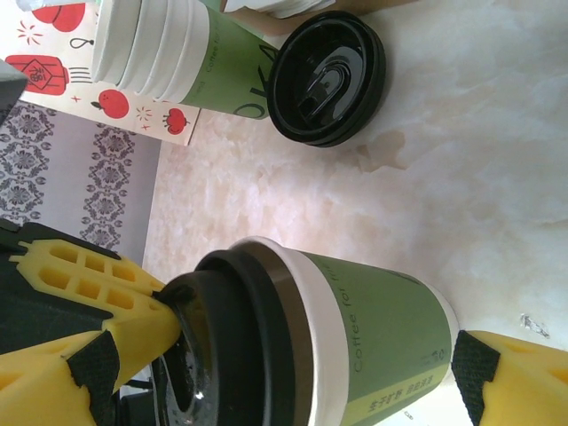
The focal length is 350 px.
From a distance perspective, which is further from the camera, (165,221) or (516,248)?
(165,221)

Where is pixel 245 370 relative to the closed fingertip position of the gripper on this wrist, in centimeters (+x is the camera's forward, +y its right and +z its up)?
(1.2, -1.2, -1.1)

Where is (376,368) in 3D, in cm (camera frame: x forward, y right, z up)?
(12.3, 3.3, -5.4)

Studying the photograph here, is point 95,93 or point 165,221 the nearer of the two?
point 95,93

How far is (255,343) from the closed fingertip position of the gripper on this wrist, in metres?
0.020

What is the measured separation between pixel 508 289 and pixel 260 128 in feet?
0.886

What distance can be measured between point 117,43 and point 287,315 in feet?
0.701

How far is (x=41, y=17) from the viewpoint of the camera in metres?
0.369

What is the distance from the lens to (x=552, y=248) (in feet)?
0.492

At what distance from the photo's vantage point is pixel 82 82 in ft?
1.375

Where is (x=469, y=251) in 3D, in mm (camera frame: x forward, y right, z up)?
(178, 95, -18)

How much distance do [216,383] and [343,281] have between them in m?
0.056

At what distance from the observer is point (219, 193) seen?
42.1cm

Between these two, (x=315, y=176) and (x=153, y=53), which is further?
(x=315, y=176)

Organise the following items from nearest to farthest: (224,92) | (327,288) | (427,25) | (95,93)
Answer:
(327,288)
(427,25)
(224,92)
(95,93)

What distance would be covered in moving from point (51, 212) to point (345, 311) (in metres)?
0.648

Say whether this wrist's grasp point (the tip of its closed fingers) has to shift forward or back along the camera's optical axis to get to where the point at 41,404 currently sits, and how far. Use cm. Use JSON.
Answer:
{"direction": "back", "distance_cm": 2.6}

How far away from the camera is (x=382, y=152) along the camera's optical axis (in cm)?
23.1

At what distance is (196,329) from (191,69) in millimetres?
198

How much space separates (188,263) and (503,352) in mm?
437

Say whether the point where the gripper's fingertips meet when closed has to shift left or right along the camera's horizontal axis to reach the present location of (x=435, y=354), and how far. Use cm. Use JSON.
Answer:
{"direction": "right", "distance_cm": 6.6}

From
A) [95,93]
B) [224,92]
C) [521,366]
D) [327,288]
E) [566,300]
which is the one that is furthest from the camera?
[95,93]

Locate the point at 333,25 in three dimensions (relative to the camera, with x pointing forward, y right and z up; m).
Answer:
(0.233, 0.033, 0.129)

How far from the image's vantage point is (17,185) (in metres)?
0.573

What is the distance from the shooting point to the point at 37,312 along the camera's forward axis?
0.350 ft

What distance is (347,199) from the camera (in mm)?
251

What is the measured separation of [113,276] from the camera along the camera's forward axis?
5.57 inches
